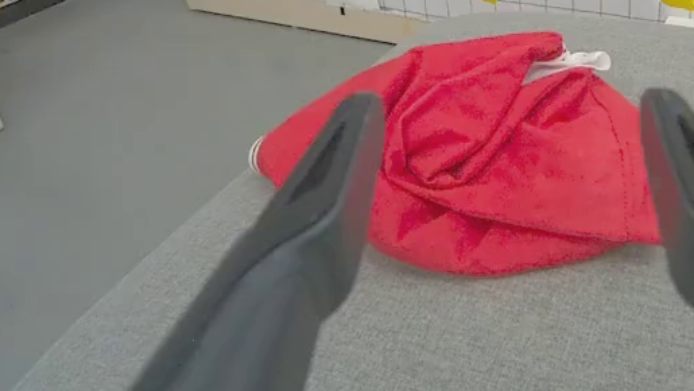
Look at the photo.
Query: Checking: how far is the spot at column 693, row 163 from my camera right now?
[1] 8.5 cm [2] 4.6 cm
Result: [1]
Query: How far does the garment at column 491, row 163 lie from the point of view of this shot?
[1] 33.4 cm [2] 15.5 cm
Result: [1]
Query: How much depth separates the spot at column 410, row 211 from the spot at column 70, row 35?
[1] 136.4 cm [2] 354.5 cm [3] 219.9 cm [4] 84.6 cm
Result: [1]
Query: Of the spot at column 240, row 103 and the spot at column 484, row 173, which lies nearer to the camera?
[1] the spot at column 484, row 173 [2] the spot at column 240, row 103
Result: [1]
Query: What depth would a depth sensor at the camera report for the spot at column 11, row 175?
[1] 124.5 cm [2] 180.8 cm
Result: [1]
Query: Distance, the spot at column 527, row 231 to the garment at column 491, row 163?
[1] 1.5 cm [2] 2.5 cm [3] 4.0 cm [4] 6.4 cm
Result: [3]
Query: what depth is the spot at column 527, row 231 at
[1] 31.7 cm [2] 21.4 cm
Result: [1]
